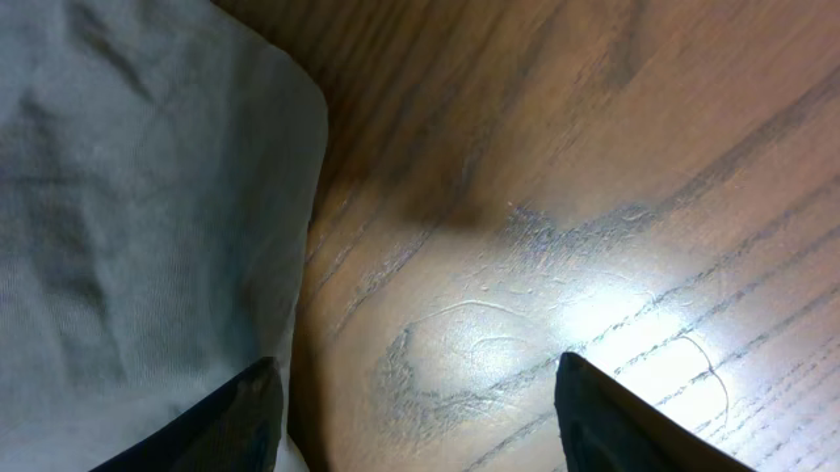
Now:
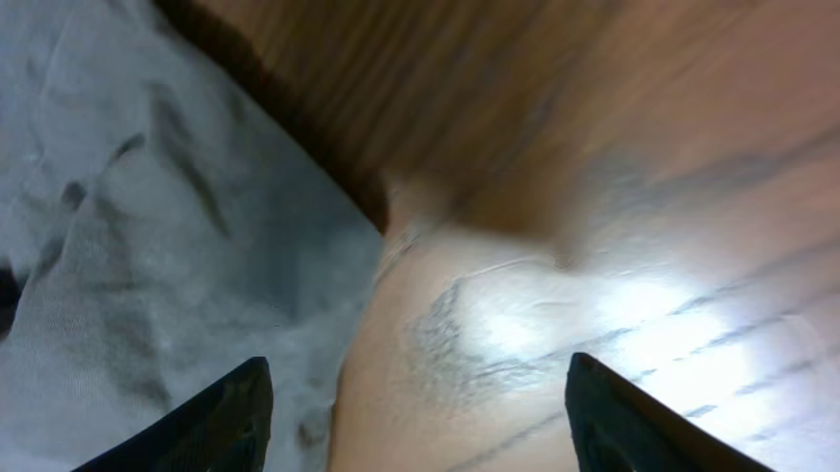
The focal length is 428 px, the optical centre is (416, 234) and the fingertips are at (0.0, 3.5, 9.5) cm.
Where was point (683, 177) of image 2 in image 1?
[583, 227]
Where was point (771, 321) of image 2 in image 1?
[674, 340]
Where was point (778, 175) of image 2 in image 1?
[658, 221]
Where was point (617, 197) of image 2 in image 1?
[535, 244]
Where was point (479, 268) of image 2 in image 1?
[427, 312]
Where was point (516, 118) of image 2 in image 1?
[446, 183]
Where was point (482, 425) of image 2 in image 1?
[443, 455]
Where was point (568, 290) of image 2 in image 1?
[506, 326]
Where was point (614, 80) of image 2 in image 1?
[522, 149]
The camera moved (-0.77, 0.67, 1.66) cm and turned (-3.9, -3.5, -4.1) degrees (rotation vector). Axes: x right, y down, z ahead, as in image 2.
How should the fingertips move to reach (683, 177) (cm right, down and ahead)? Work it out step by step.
Match in image 1: (583, 227)
Lens distortion: small
Corrected for the turn = (583, 227) rotated by (3.9, 3.5, 4.1) degrees = (615, 211)
Parallax in x = 615 - 683 = -68 px
Pixels from centre = 615 - 416 = 199 px
Depth = (focal length × move right - pixels from centre × move ahead) / parallax = (428 × (-0.77) - 199 × 1.66) / (-68) = (-329.56 - 330.34) / (-68) = -659.9 / (-68) = 9.7 cm
Right of the camera = (x - centre x) × depth / focal length = (683 - 416) × 9.7 / 428 = 6.1 cm
Down from the camera = (y - centre y) × depth / focal length = (177 - 234) × 9.7 / 428 = -1.3 cm
Offset = (right, down, depth) - fingertips = (6.1, -1.3, 9.7) - (0.0, 3.5, 9.5) = (6.1, -4.8, 0.2) cm
Would the fingertips close on that exact spot? no
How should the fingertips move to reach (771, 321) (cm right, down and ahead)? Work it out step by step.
Match in image 1: (674, 340)
Lens distortion: small
Corrected for the turn = (674, 340) rotated by (3.9, 3.5, 4.1) degrees = (699, 332)
Parallax in x = 699 - 771 = -72 px
Pixels from centre = 699 - 416 = 283 px
Depth = (focal length × move right - pixels from centre × move ahead) / parallax = (428 × (-0.77) - 283 × 1.66) / (-72) = (-329.56 - 469.78) / (-72) = -799.34 / (-72) = 11.1 cm
Right of the camera = (x - centre x) × depth / focal length = (771 - 416) × 11.1 / 428 = 9.2 cm
Down from the camera = (y - centre y) × depth / focal length = (321 - 234) × 11.1 / 428 = 2.3 cm
Offset = (right, down, depth) - fingertips = (9.2, 2.3, 11.1) - (0.0, 3.5, 9.5) = (9.2, -1.2, 1.6) cm
Would the fingertips close on that exact spot? no
